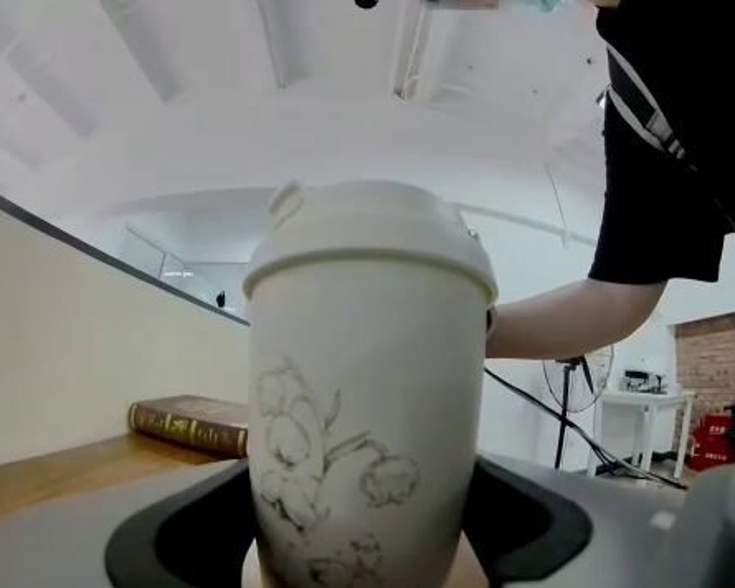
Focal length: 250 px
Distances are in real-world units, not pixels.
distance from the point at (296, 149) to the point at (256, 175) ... 39.4 centimetres
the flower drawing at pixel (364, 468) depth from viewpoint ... 5.4 centimetres
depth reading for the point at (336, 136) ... 200.9 centimetres
